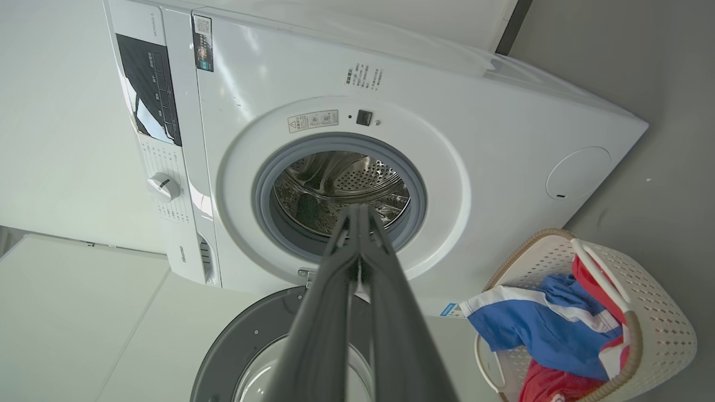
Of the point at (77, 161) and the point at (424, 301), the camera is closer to the point at (424, 301).
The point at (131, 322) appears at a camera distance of 126.4 centimeters.
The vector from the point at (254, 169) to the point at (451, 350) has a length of 89.4 centimeters.
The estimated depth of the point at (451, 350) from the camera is 94.0 centimeters.
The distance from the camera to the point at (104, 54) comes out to 89.9 centimeters.
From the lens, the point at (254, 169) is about 49.0 centimeters away.
